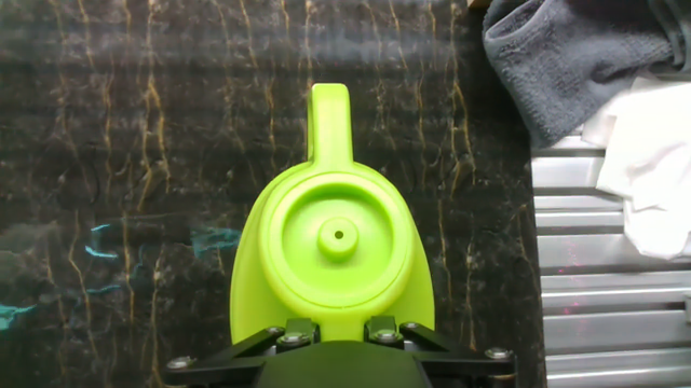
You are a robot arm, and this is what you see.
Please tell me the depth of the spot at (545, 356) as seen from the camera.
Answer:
48.4 centimetres.
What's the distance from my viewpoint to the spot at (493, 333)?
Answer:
The camera is 47.8 centimetres from the spot at (493, 333).
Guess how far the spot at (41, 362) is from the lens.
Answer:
The camera is 42.5 centimetres from the spot at (41, 362).
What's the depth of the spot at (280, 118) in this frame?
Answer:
It's about 46.9 centimetres away.
